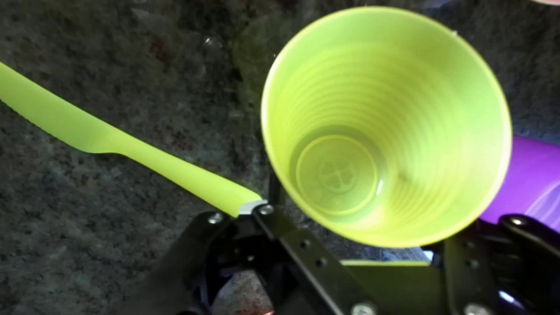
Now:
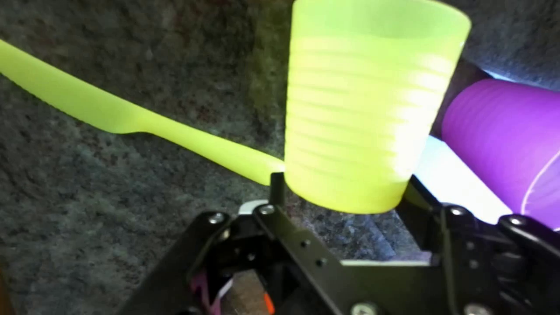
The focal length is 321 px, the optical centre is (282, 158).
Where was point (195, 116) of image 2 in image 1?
[170, 141]
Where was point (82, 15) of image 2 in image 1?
[67, 36]
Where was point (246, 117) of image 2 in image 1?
[222, 146]
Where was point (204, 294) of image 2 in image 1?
on the gripper
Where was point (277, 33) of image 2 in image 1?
[256, 67]
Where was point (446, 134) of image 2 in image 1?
hidden
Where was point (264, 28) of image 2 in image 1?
[243, 60]
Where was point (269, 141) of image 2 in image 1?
[246, 173]
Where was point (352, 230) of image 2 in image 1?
hidden
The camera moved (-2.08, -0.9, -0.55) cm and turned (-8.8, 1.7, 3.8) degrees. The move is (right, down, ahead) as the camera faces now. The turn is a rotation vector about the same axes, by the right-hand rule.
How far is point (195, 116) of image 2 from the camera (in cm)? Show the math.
In image 1: (170, 141)
Lens distortion: small
Without the rotation = (170, 141) rotated by (8.8, -1.7, -3.8) degrees = (154, 98)
Shift in x = 154 - 195 = -41 px
Pixels from centre = 154 - 282 = -128 px
Depth = (focal length × move right - pixels from centre × move ahead) / shift = (321 × (-2.08) - (-128) × (-0.55)) / (-41) = (-667.68 - 70.4) / (-41) = -738.08 / (-41) = 18.0 cm
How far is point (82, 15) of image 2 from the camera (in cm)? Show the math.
In image 1: (67, 36)
Lens distortion: small
Without the rotation = (67, 36) rotated by (8.8, -1.7, -3.8) degrees = (26, -11)
Shift in x = 26 - 82 = -56 px
Pixels from centre = 26 - 282 = -256 px
Depth = (focal length × move right - pixels from centre × move ahead) / shift = (321 × (-2.08) - (-256) × (-0.55)) / (-56) = (-667.68 - 140.8) / (-56) = -808.48 / (-56) = 14.4 cm
